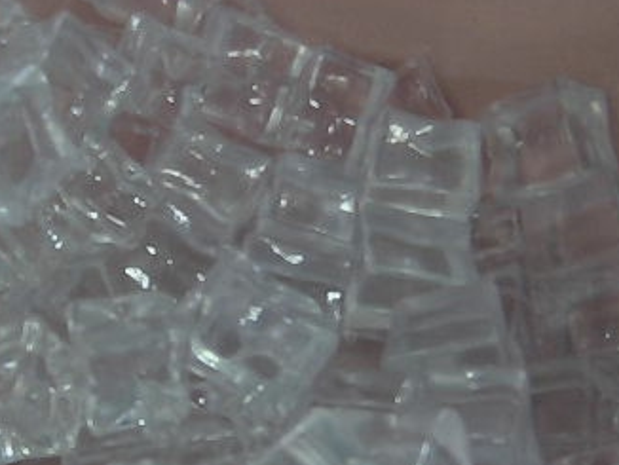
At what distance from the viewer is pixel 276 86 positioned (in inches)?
8.36

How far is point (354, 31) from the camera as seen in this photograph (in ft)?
0.767

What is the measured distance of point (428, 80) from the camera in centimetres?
22.8

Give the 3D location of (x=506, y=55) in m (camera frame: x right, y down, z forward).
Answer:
(0.048, -0.044, 0.231)

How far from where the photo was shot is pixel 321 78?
21.5 cm

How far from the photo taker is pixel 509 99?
22.8 centimetres

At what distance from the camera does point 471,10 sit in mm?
229

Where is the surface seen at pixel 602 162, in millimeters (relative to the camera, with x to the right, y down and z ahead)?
(67, -16, 216)

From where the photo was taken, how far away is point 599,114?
8.68 inches

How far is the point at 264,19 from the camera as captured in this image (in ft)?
0.730

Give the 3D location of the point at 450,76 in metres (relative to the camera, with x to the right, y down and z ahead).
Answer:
(0.035, -0.039, 0.235)

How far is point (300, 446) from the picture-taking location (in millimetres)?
109
